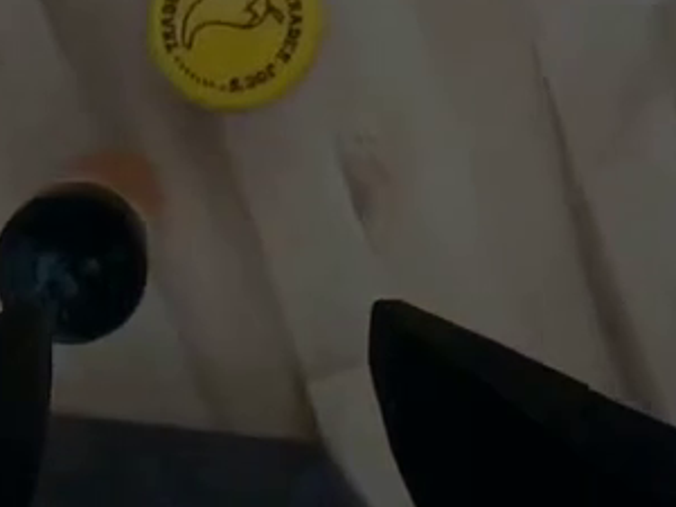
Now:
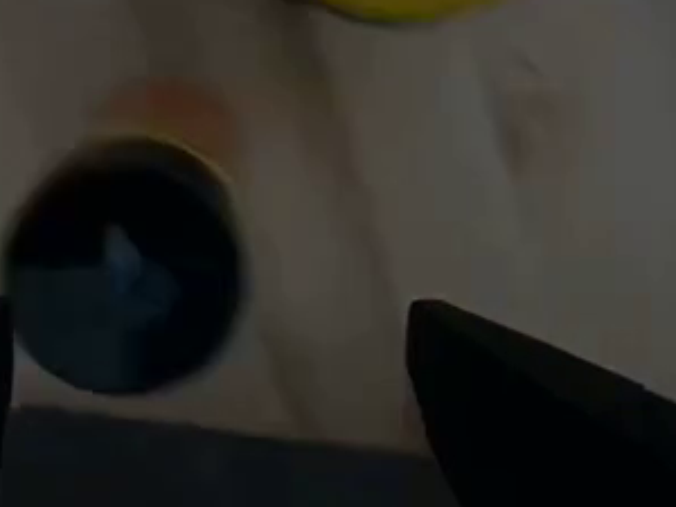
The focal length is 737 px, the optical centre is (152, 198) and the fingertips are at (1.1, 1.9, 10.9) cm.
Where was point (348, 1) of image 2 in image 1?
[202, 98]
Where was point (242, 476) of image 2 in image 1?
[170, 459]
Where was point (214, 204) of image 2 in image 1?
[129, 223]
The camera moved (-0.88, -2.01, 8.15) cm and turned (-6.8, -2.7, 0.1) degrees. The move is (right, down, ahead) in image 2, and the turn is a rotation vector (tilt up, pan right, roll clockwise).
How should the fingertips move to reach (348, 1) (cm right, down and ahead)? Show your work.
Same point in image 1: (202, 98)
Lens distortion: small
Corrected for the turn = (202, 98) rotated by (6.8, 2.7, -0.1) degrees = (238, 6)
Parallax in x = 238 - 348 = -110 px
Pixels from centre = 238 - 152 = 86 px
Depth = (focal length * move right - pixels from centre * move ahead) / parallax = (737 * (-0.88) - 86 * 8.15) / (-110) = (-648.56 - 700.9) / (-110) = -1349.46 / (-110) = 12.3 cm
Right of the camera = (x - centre x) * depth / focal length = (348 - 152) * 12.3 / 737 = 3.3 cm
Down from the camera = (y - centre y) * depth / focal length = (1 - 198) * 12.3 / 737 = -3.3 cm
From the fingertips = (right, down, depth) - fingertips = (3.3, -3.3, 12.3) - (1.1, 1.9, 10.9) = (2.2, -5.2, 1.4) cm
Between the fingers? no
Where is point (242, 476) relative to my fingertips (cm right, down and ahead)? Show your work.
Same point in image 1: (170, 459)
Lens distortion: small
Corrected for the turn = (170, 459) rotated by (6.8, 2.7, -0.1) degrees = (204, 364)
Parallax in y = 364 - 476 = -112 px
Pixels from centre = 364 - 198 = 166 px
Depth = (focal length * move down - pixels from centre * move ahead) / parallax = (737 * (-2.01) - 166 * 8.15) / (-112) = (-1481.37 - 1352.9) / (-112) = -2834.27 / (-112) = 25.3 cm
Right of the camera = (x - centre x) * depth / focal length = (242 - 152) * 25.3 / 737 = 3.1 cm
Down from the camera = (y - centre y) * depth / focal length = (476 - 198) * 25.3 / 737 = 9.5 cm
From the fingertips = (right, down, depth) - fingertips = (3.1, 9.5, 25.3) - (1.1, 1.9, 10.9) = (2.0, 7.6, 14.4) cm
Between the fingers? no
